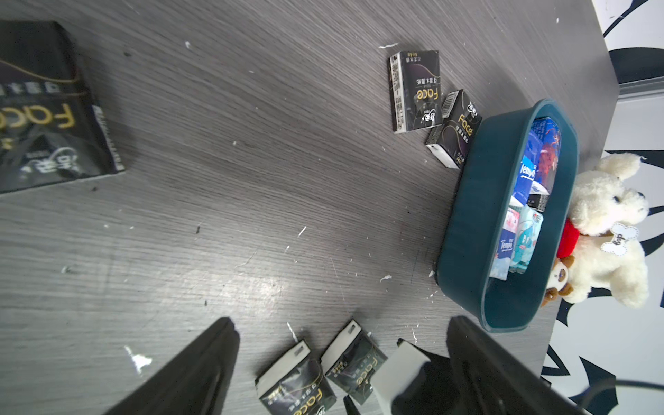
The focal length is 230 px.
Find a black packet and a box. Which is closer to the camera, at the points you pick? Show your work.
Black packet: pixel (294, 389), depth ≈ 17.9 cm
Box: pixel (413, 66), depth ≈ 20.1 cm
Compare the depths: 17.9 < 20.1
Closer to the camera: black packet
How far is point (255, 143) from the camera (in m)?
0.17
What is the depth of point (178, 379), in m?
0.07
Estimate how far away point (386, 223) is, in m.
0.24
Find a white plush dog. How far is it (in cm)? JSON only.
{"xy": [602, 205], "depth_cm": 40.3}
